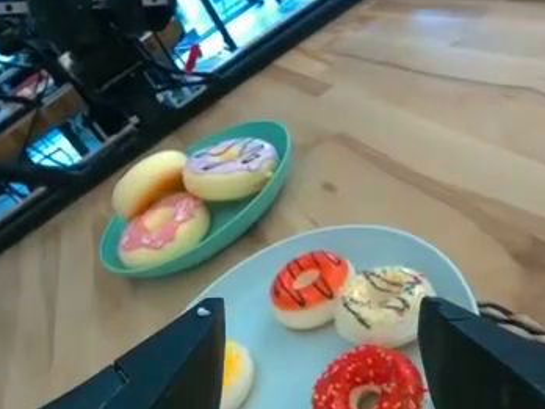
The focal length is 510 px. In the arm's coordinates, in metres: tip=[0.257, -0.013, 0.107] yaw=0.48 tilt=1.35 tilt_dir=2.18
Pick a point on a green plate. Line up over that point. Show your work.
Green plate: pixel (235, 223)
Spot straight below the gripper: below the image
Offset right in the image ≈ -0.108 m
Offset up in the image ≈ 0.235 m
Image right, in the arm's axes = (cos(yaw), sin(yaw)) = (cos(0.48), sin(0.48)) = (0.887, 0.462)
Image up, in the arm's axes = (-sin(yaw), cos(yaw)) = (-0.462, 0.887)
Move = offset right × image right + offset up × image up = -0.108 × (0.887, 0.462) + 0.235 × (-0.462, 0.887) = (-0.204, 0.159) m
Target = tip + move = (0.257, -0.013) + (-0.204, 0.159) = (0.053, 0.146) m
Distance to move = √((-0.204)² + 0.159²) = 0.259 m
Already lined up (within 0.02 m)? 0.259 ≥ 0.02, so no
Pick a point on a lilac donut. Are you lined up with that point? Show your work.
Lilac donut: pixel (229, 170)
Spot straight below the gripper: below the image
Offset right in the image ≈ -0.104 m
Offset up in the image ≈ 0.287 m
Image right, in the arm's axes = (cos(yaw), sin(yaw)) = (cos(0.48), sin(0.48)) = (0.887, 0.462)
Image up, in the arm's axes = (-sin(yaw), cos(yaw)) = (-0.462, 0.887)
Move = offset right × image right + offset up × image up = -0.104 × (0.887, 0.462) + 0.287 × (-0.462, 0.887) = (-0.225, 0.207) m
Target = tip + move = (0.257, -0.013) + (-0.225, 0.207) = (0.032, 0.194) m
Distance to move = √((-0.225)² + 0.207²) = 0.306 m
Lined up (within 0.02 m)? 0.306 ≥ 0.02, so no
